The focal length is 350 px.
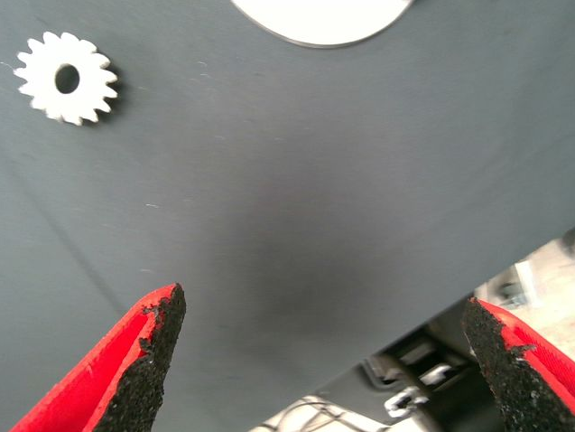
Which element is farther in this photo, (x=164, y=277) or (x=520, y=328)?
(x=164, y=277)

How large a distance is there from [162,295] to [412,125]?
193 millimetres

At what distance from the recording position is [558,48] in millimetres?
233

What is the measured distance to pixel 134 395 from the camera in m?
0.07

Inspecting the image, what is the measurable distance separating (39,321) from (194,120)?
0.15 meters

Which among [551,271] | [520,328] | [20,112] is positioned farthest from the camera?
[551,271]

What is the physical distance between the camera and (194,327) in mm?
222

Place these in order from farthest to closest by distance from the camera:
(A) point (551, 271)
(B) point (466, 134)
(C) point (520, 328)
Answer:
1. (A) point (551, 271)
2. (B) point (466, 134)
3. (C) point (520, 328)

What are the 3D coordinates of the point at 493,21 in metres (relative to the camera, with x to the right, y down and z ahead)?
(0.133, -0.125, 0.223)

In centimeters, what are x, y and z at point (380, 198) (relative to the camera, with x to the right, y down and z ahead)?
(6.1, -1.1, 23.0)

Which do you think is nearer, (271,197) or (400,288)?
(271,197)

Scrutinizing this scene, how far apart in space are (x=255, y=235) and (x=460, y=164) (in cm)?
14.6

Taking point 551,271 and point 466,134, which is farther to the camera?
point 551,271

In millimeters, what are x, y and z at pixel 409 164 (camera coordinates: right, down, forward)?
(80, -34, 229)

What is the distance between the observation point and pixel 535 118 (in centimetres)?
23.9

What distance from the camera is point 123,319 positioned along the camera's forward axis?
0.262 ft

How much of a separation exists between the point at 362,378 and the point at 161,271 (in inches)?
32.65

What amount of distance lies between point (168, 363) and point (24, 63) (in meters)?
0.18

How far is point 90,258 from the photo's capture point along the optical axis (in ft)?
0.67

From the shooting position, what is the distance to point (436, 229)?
0.788ft

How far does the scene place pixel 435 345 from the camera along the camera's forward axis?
0.73 metres

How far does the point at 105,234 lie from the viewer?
20.4 cm

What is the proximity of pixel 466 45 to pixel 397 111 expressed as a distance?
0.204 feet
